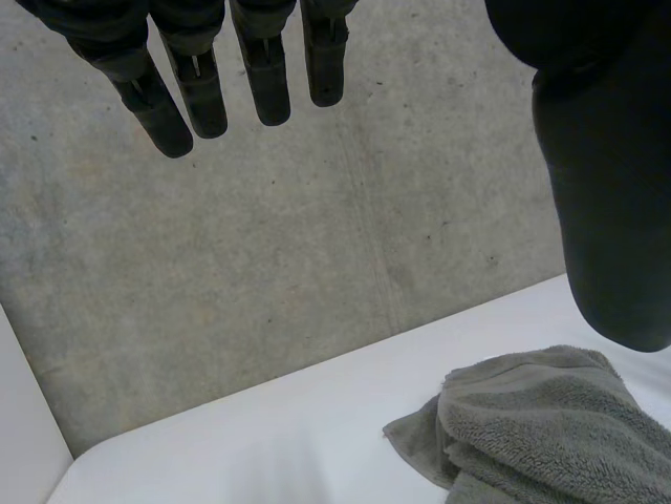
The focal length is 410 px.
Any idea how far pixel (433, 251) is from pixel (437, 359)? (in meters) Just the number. 0.204
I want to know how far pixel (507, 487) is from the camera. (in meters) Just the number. 0.333
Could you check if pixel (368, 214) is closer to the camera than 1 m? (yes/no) yes
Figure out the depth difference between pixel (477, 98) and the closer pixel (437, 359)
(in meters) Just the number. 0.096
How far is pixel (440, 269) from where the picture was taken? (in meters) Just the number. 0.746
